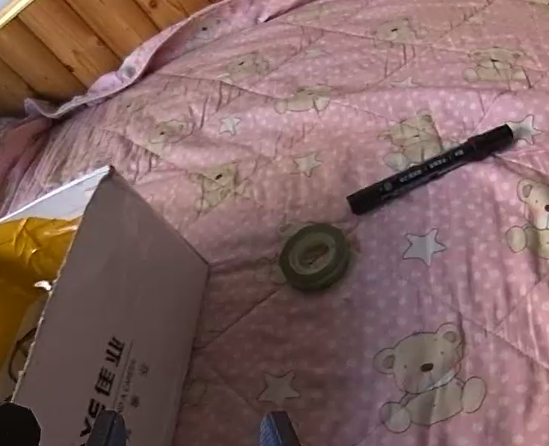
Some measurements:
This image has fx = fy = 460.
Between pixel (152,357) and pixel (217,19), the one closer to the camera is pixel (152,357).
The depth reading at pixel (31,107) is 72.4 centimetres.
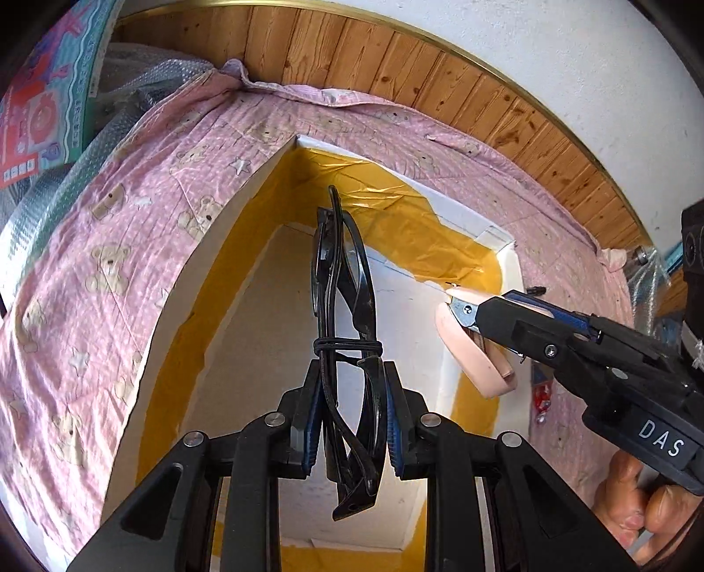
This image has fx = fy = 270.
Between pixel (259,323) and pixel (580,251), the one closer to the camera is pixel (259,323).
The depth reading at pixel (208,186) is 26.2 centimetres.
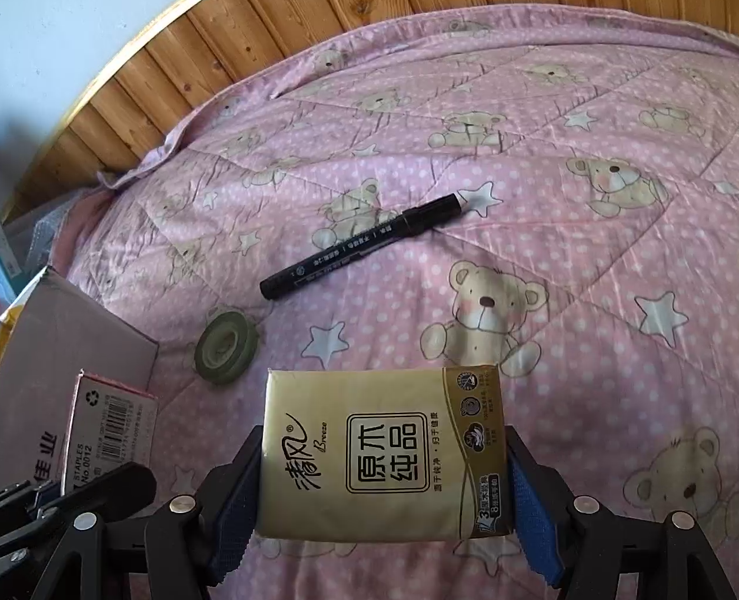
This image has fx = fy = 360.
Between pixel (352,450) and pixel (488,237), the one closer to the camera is pixel (352,450).
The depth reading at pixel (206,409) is 20.5 centimetres.
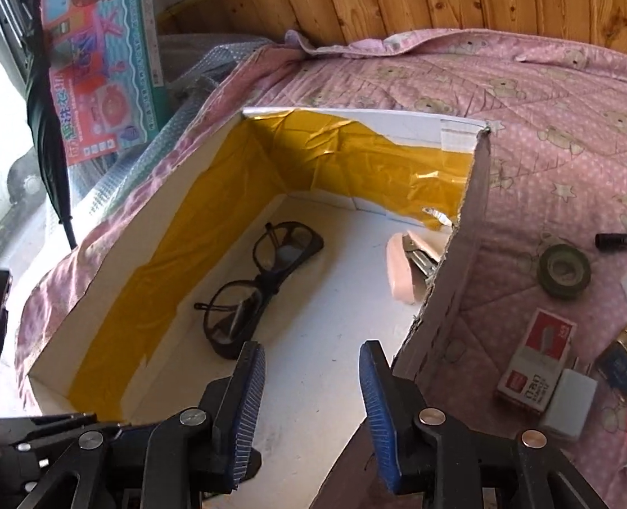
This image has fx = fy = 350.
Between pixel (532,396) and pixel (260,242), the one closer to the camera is pixel (532,396).
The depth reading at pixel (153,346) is 28.2 centimetres.
